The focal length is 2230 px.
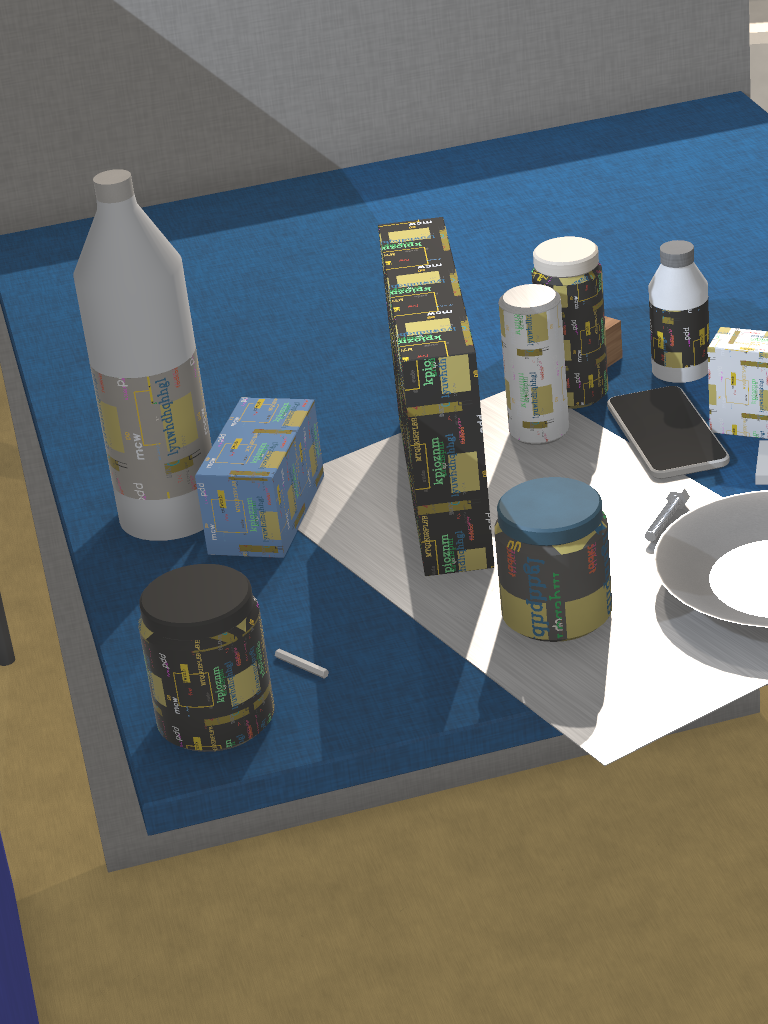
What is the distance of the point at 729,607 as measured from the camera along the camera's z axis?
5.587 feet

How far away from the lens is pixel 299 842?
9.692ft

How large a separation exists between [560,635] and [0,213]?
1047mm

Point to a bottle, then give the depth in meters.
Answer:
(679, 315), 1.994 meters

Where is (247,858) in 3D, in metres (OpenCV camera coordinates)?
(-0.179, 0.455, 2.936)

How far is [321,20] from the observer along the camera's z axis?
8.050 feet

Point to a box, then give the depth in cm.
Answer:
(437, 397), 170.9 cm

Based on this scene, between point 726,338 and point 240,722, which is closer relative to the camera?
point 240,722

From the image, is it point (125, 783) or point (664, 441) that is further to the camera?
point (125, 783)

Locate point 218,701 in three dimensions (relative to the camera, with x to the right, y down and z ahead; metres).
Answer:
(-0.118, 0.135, 1.593)

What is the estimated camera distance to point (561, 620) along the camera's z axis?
167.8cm

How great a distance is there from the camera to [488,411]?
6.615 feet

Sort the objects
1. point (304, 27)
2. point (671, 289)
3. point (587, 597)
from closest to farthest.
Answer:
point (587, 597) → point (671, 289) → point (304, 27)

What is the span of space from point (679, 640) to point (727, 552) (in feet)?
0.40

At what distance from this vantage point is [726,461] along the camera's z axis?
188.9 centimetres

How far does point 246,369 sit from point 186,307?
331 mm

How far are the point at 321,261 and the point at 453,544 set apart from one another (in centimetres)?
63.6

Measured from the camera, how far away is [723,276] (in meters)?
2.21

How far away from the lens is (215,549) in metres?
1.85
